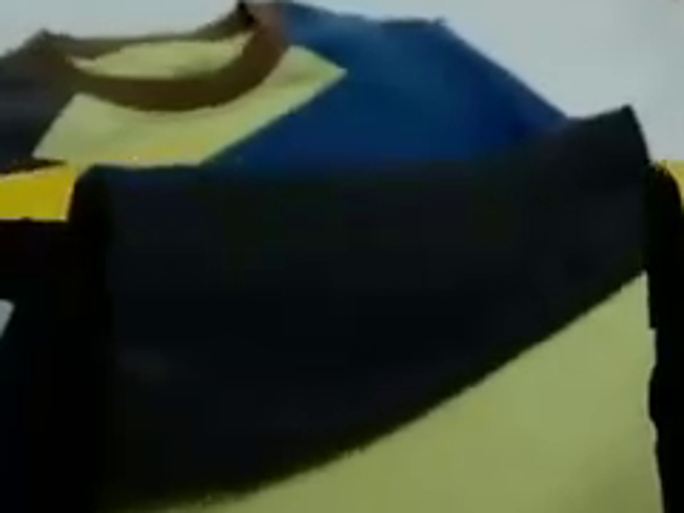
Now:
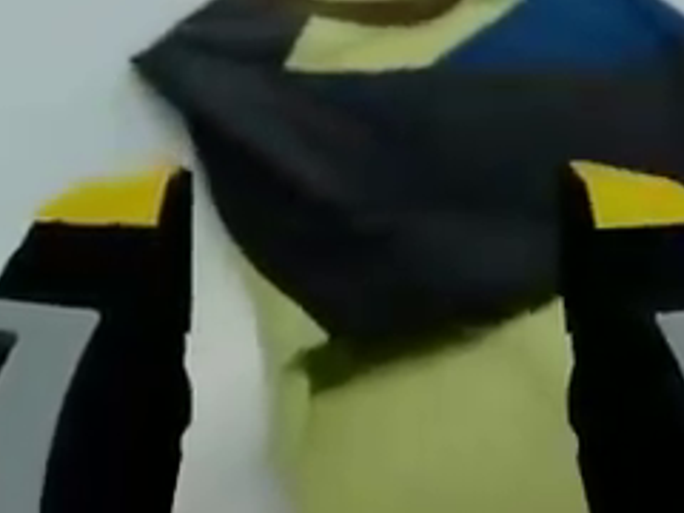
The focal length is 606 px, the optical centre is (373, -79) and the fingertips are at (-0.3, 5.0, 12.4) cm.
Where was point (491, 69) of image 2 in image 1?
[285, 168]
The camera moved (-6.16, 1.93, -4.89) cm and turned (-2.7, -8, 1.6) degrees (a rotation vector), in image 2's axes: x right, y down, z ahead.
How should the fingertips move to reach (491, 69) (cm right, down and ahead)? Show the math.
Same point in image 1: (285, 168)
Lens distortion: too large to triangulate
Depth ≈ 29.2 cm
Right of the camera ≈ 5.9 cm
Down from the camera ≈ 7.4 cm
Offset = (right, down, depth) − fingertips = (5.9, 7.4, 29.2) − (-0.3, 5.0, 12.4) = (6.2, 2.4, 16.8) cm
Between the fingers? no
